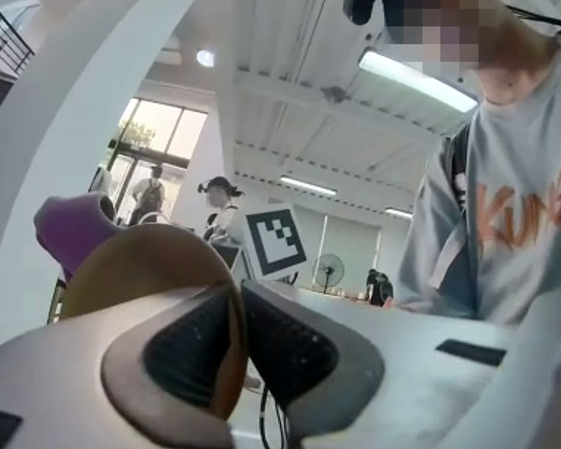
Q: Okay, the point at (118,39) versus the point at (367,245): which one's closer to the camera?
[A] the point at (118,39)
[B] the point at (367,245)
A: [A] the point at (118,39)
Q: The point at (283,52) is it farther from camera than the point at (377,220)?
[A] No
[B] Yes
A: [A] No
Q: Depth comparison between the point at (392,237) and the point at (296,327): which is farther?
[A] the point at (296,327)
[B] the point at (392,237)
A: [B] the point at (392,237)
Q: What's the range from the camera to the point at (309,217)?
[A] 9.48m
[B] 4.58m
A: [B] 4.58m
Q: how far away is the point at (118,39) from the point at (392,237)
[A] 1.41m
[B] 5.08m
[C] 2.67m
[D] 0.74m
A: [B] 5.08m
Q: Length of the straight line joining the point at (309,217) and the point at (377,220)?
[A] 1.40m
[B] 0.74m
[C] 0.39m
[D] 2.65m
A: [A] 1.40m
